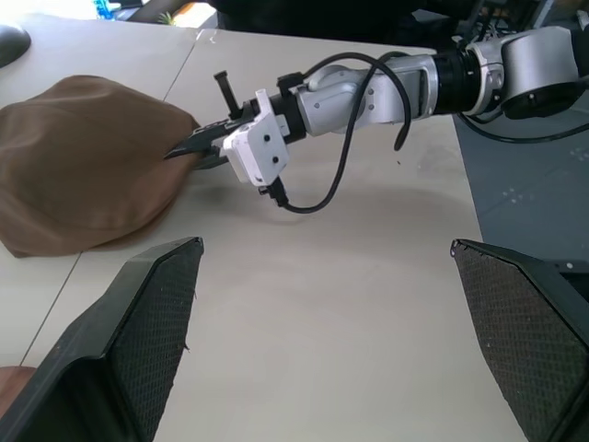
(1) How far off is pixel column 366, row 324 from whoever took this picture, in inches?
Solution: approx. 12.7 in
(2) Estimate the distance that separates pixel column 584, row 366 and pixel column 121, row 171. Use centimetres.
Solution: approx. 36.2 cm
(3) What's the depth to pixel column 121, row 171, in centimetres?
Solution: approx. 34.4 cm
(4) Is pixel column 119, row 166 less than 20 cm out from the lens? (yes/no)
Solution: no
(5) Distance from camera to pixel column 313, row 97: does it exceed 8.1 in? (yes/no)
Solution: yes
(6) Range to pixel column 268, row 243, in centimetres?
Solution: approx. 36.9 cm
